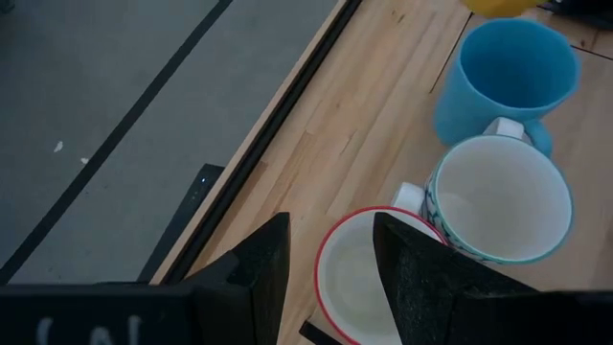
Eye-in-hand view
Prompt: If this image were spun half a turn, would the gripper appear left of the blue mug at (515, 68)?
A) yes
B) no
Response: B

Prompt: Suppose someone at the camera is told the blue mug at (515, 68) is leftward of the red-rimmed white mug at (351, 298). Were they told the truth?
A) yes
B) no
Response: B

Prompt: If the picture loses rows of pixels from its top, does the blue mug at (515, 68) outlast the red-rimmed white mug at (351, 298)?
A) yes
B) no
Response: B

